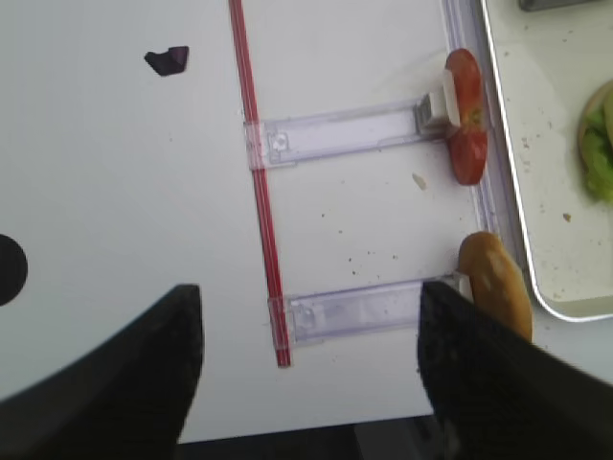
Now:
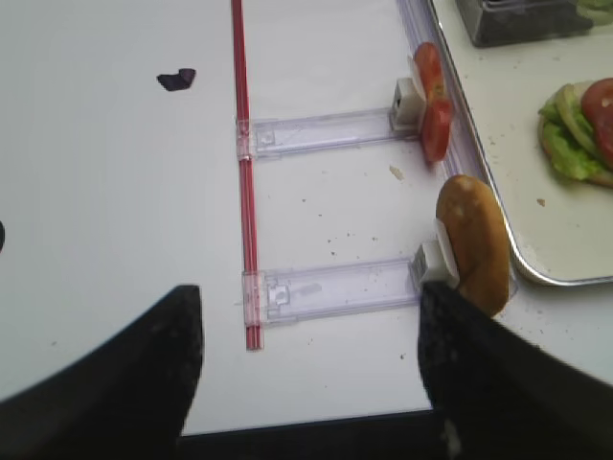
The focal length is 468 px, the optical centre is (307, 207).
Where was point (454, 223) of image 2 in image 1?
[480, 288]
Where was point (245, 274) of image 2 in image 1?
[271, 298]
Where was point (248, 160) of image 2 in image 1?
[261, 169]
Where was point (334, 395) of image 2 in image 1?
[357, 406]
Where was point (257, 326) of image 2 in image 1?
[286, 347]
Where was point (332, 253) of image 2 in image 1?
[353, 273]
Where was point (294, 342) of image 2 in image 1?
[320, 361]
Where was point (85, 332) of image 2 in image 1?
hidden
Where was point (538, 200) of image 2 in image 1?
[564, 215]
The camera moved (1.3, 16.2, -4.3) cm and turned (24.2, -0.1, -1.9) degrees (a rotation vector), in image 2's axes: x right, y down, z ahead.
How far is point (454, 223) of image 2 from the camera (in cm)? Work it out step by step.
In image 1: (480, 288)
Lens distortion: small
Corrected for the turn = (480, 288) rotated by (-24.2, 0.1, 1.9) degrees = (507, 531)
Shift in y = 531 - 223 = 308 px
Pixels from centre = 531 - 207 = 324 px
Depth = (focal length * move down - pixels from centre * move ahead) / shift = (468 * 16.2 - 324 * (-4.3)) / 308 = (7581.6 - (-1393.2)) / 308 = 8974.8 / 308 = 29.1 cm
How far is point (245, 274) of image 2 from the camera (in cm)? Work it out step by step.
In image 1: (271, 298)
Lens distortion: small
Corrected for the turn = (271, 298) rotated by (-24.2, 0.1, 1.9) degrees = (257, 535)
Shift in y = 535 - 274 = 261 px
Pixels from centre = 535 - 207 = 328 px
Depth = (focal length * move down - pixels from centre * move ahead) / shift = (468 * 16.2 - 328 * (-4.3)) / 261 = (7581.6 - (-1410.4)) / 261 = 8992 / 261 = 34.5 cm
